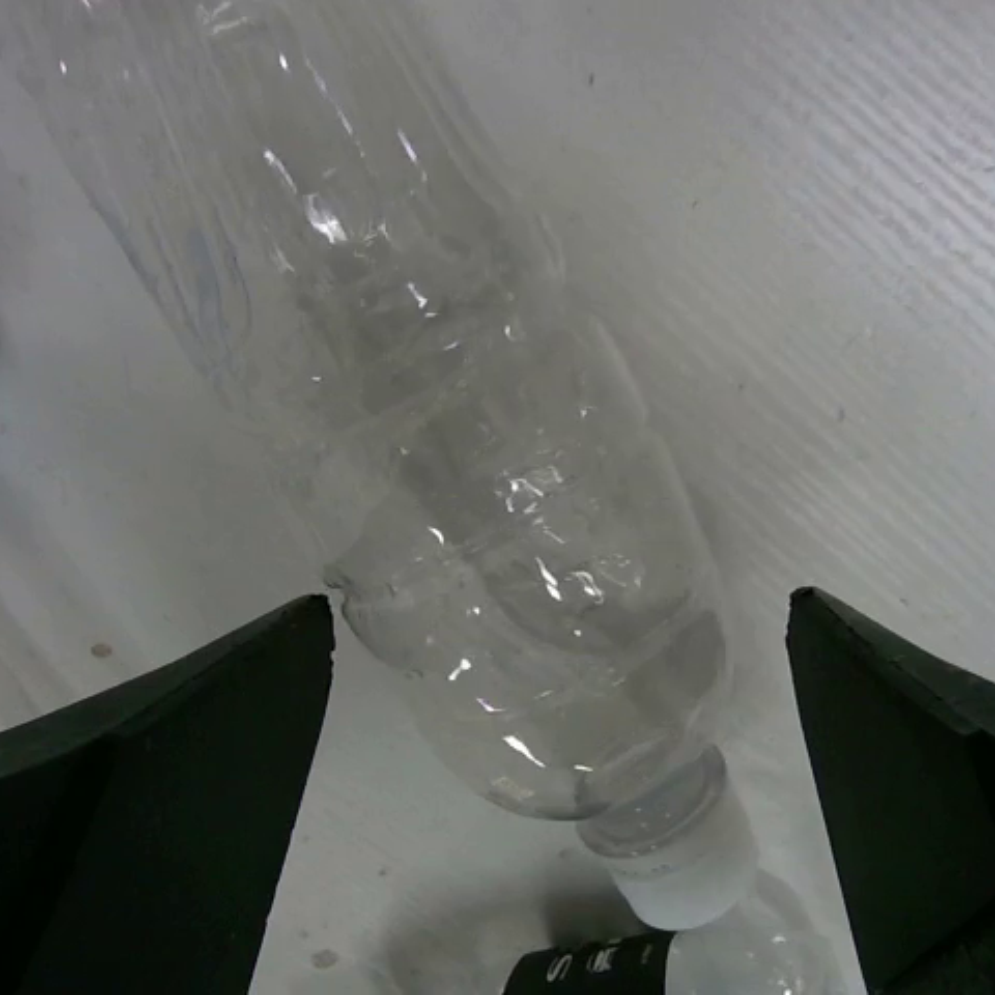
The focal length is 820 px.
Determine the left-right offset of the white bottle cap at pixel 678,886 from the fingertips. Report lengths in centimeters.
right by 2.6 cm

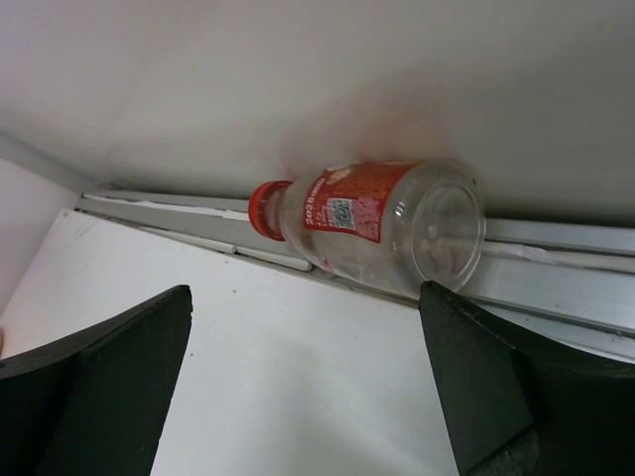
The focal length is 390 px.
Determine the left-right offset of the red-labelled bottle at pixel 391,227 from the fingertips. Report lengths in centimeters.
right by 3.2 cm

